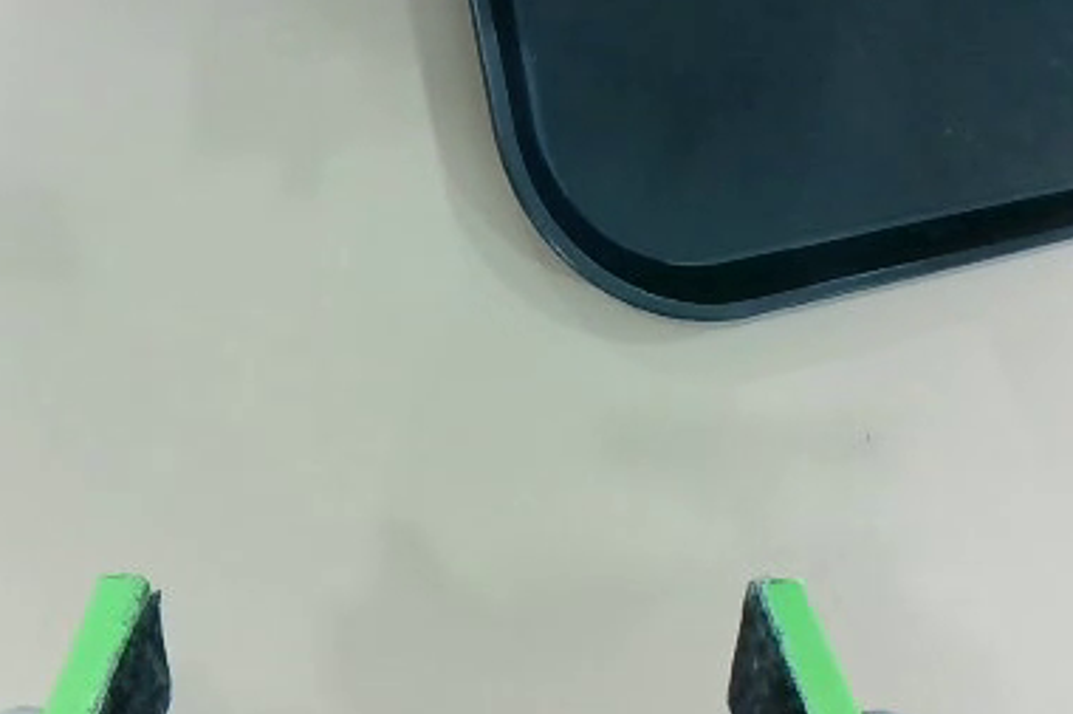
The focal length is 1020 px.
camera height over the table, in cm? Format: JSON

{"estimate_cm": 26.3}

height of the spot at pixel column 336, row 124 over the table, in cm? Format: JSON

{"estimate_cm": 0.0}

